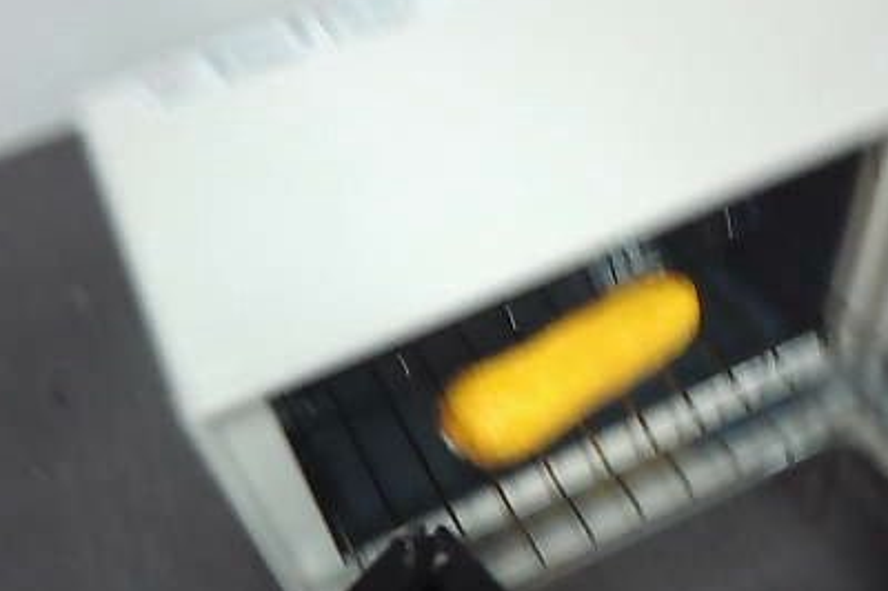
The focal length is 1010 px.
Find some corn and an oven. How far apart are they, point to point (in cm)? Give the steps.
Corn: at (569, 369), depth ≈ 41.7 cm
Oven: at (587, 87), depth ≈ 39.2 cm
Gap across the image ≈ 11.0 cm
Depth gap = 41.7 - 39.2 = 2.5 cm
Total distance = √(gap across the image² + depth gap²) = √(11.0² + 2.5²) = 11.3 cm
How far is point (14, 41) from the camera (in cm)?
71.4
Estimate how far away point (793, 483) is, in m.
0.49
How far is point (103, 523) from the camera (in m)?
0.54
